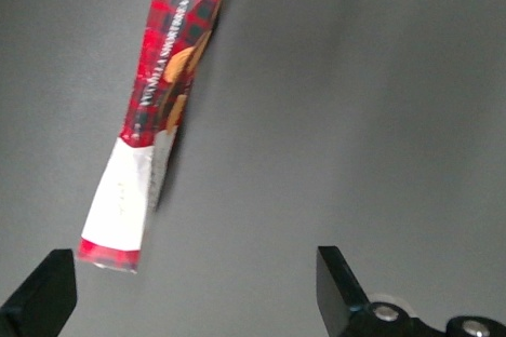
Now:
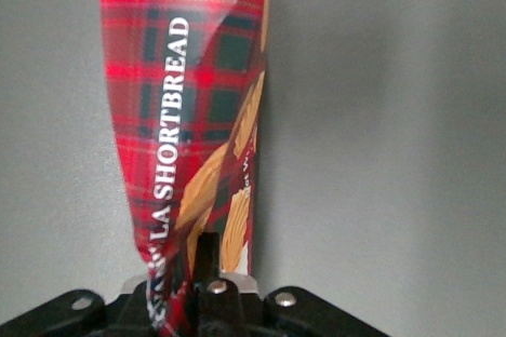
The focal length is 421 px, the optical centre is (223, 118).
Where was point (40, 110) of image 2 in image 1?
[47, 11]
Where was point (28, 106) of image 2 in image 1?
[40, 6]
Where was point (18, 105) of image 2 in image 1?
[33, 4]
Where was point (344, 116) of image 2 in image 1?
[243, 66]
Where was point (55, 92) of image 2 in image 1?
[61, 2]
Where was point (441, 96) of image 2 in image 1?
[305, 69]
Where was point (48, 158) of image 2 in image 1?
[45, 44]
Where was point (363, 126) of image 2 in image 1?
[253, 76]
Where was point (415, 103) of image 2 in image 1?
[288, 69]
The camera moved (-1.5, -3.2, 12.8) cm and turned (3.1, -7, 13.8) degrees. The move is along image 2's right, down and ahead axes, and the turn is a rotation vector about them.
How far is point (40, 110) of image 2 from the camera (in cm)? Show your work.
In image 1: (47, 11)
Lens distortion: small
With the camera's turn undone = (47, 11) rotated by (-3.1, 7, -13.8) degrees = (89, 75)
Shift in x = 89 - 40 = 49 px
Pixels from centre = 89 - 223 = -134 px
Depth = (focal length · move right - pixels from centre · move ahead) / shift = (421 · (-1.5) - (-134) · 12.8) / 49 = (-631.5 - (-1715.2)) / 49 = 1083.7 / 49 = 22.1 cm
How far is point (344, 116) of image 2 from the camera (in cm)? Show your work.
In image 1: (243, 66)
Lens distortion: small
With the camera's turn undone = (243, 66) rotated by (-3.1, 7, -13.8) degrees = (284, 79)
Shift in x = 284 - 344 = -60 px
Pixels from centre = 284 - 223 = 61 px
Depth = (focal length · move right - pixels from centre · move ahead) / shift = (421 · (-1.5) - 61 · 12.8) / (-60) = (-631.5 - 780.8) / (-60) = -1412.3 / (-60) = 23.5 cm
